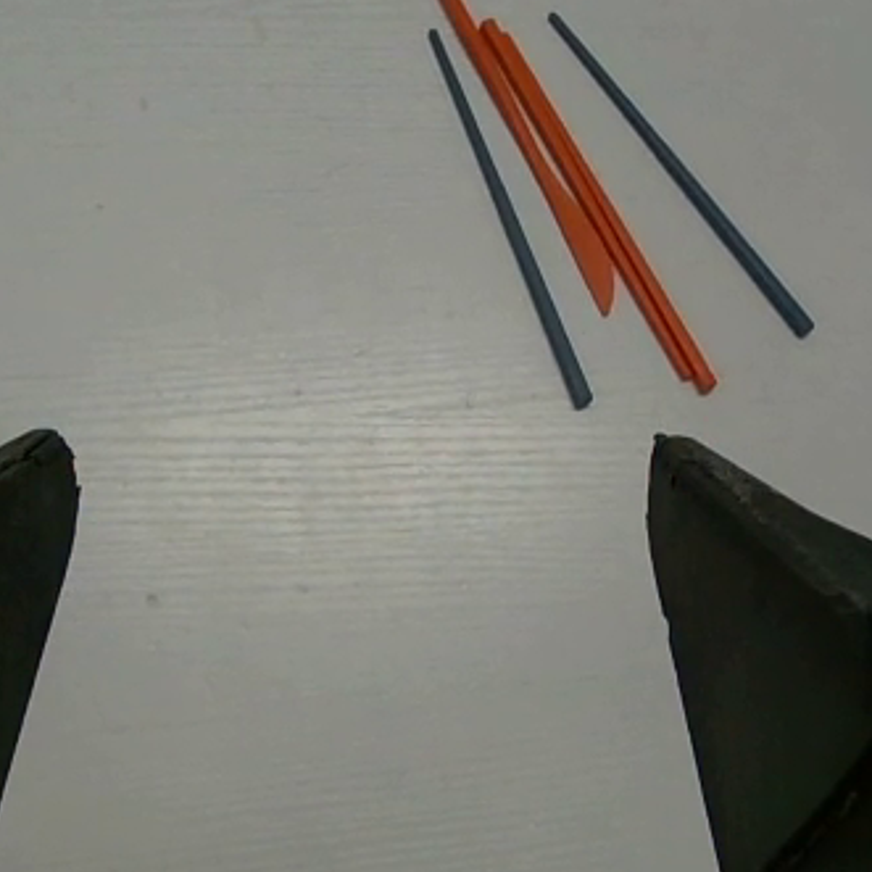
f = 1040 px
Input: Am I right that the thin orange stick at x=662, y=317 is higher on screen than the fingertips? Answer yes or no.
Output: Yes.
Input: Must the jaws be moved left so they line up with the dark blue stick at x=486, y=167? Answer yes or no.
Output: No.
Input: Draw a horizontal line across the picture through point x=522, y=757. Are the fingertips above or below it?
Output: Above.
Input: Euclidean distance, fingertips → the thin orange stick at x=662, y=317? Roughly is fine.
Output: Roughly 12 in.
